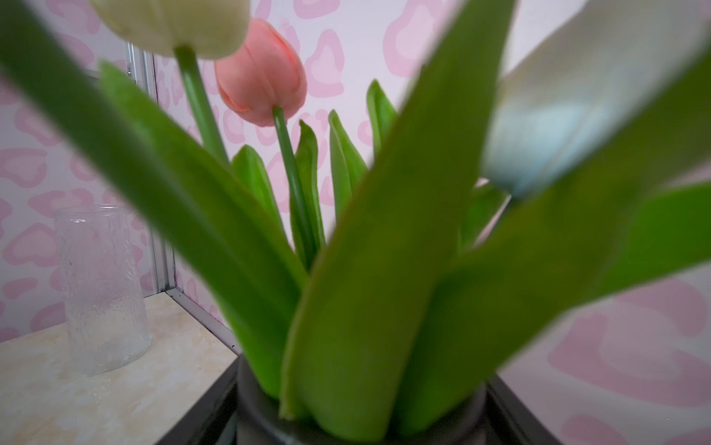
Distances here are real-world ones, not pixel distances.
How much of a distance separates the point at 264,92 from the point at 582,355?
0.782 feet

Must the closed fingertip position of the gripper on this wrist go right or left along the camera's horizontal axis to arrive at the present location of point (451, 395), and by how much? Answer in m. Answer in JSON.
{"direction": "right", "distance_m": 0.023}

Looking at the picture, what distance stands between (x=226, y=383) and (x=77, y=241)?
38.5 cm

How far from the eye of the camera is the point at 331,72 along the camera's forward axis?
259 mm

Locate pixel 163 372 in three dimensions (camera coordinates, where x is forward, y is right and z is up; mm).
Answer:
(333, -254, -187)

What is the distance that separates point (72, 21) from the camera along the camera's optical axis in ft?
1.429

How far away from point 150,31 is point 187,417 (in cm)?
9.3

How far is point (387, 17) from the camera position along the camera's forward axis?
0.714 feet

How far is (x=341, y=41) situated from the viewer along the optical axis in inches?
9.75

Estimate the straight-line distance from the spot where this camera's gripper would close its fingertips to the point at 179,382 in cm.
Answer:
34.8

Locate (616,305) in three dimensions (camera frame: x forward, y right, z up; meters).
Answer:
(0.151, 0.160, -0.046)

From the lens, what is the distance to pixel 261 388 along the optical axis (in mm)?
65

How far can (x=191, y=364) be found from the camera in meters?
0.348

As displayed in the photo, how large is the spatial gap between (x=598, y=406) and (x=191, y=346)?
1.534ft

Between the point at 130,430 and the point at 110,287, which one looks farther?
the point at 110,287

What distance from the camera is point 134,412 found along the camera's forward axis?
0.280 m

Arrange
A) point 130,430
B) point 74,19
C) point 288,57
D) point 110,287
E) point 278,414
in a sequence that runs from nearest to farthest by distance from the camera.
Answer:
point 278,414, point 288,57, point 130,430, point 110,287, point 74,19

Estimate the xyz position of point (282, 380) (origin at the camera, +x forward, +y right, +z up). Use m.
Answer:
(0.057, -0.016, -0.033)

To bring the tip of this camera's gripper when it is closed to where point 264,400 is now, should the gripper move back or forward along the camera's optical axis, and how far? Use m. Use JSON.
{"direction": "back", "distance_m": 0.034}

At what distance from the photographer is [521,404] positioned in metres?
0.060

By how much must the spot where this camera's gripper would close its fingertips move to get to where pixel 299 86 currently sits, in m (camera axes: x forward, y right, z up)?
(0.022, -0.024, 0.110)

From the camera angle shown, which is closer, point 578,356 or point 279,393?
point 279,393

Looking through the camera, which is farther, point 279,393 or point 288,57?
point 288,57

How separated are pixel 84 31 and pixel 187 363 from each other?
0.574m

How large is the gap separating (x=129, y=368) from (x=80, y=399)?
0.050m

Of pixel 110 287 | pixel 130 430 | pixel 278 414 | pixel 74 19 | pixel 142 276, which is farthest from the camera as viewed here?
pixel 142 276

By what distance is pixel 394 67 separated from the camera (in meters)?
0.218
